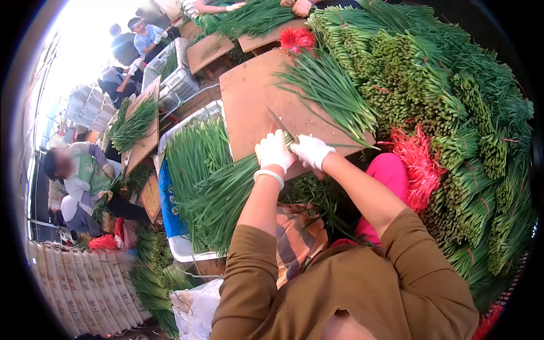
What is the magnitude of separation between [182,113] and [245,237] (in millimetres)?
1431

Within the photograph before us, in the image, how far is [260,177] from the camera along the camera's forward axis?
41.0 centimetres

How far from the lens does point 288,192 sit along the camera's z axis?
78.5 cm

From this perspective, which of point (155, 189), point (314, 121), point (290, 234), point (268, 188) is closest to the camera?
point (268, 188)

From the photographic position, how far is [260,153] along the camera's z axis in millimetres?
472

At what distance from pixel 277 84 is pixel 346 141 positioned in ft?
1.091

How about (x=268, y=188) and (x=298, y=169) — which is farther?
(x=298, y=169)

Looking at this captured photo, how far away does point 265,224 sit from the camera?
1.073ft

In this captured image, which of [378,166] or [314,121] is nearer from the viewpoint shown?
[378,166]

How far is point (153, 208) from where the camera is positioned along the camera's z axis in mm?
848

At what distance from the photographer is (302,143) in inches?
16.64

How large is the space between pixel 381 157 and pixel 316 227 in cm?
30.4

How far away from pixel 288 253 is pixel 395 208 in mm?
309

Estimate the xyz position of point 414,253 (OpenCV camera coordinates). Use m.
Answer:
(0.192, 0.116, 0.169)

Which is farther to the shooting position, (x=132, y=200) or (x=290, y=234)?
(x=132, y=200)

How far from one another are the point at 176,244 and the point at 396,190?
2.869ft

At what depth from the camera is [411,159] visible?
0.351 meters

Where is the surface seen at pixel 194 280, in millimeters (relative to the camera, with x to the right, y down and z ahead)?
(-522, 684, 839)

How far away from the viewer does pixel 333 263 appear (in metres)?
0.264

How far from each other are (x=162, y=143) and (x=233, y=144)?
0.510 meters

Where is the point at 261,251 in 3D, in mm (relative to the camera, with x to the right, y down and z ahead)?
(-30, 142, 281)

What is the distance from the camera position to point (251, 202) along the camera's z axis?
1.163 feet

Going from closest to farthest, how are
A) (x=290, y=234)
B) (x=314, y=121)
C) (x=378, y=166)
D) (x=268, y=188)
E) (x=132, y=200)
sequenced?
(x=268, y=188)
(x=378, y=166)
(x=290, y=234)
(x=314, y=121)
(x=132, y=200)
